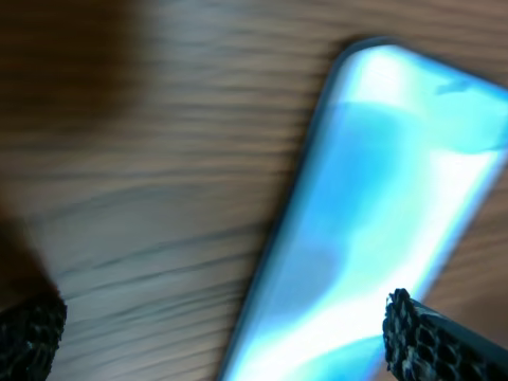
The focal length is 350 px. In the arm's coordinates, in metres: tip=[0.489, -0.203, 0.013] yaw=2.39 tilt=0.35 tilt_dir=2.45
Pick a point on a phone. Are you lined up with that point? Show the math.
Phone: pixel (418, 128)
Going straight down, the gripper lands at: (204, 270)
Offset right in the image ≈ 0.069 m
Offset up in the image ≈ 0.043 m
Image right, in the arm's axes = (cos(yaw), sin(yaw)) = (cos(2.39), sin(2.39)) = (-0.731, 0.683)
Image up, in the arm's axes = (-sin(yaw), cos(yaw)) = (-0.683, -0.731)
Move = offset right * image right + offset up * image up = 0.069 * (-0.731, 0.683) + 0.043 * (-0.683, -0.731) = (-0.080, 0.016) m
Target = tip + move = (0.489, -0.203) + (-0.080, 0.016) = (0.409, -0.187) m
Length of the move = sqrt((-0.080)^2 + 0.016^2) = 0.082 m
Lined up (within 0.02 m)? 0.082 >= 0.02, so no
